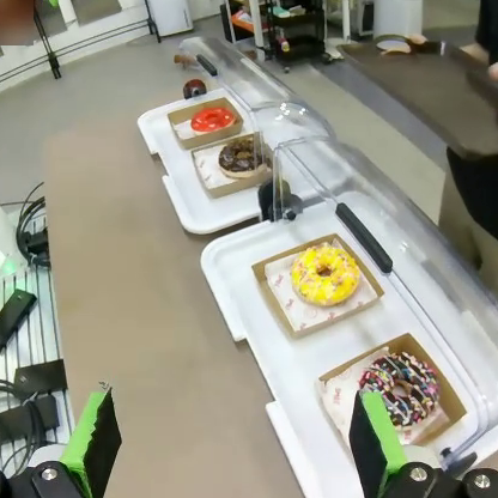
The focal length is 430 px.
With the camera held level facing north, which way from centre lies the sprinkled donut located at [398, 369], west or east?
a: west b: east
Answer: b
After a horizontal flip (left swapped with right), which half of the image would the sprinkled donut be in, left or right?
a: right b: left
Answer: b
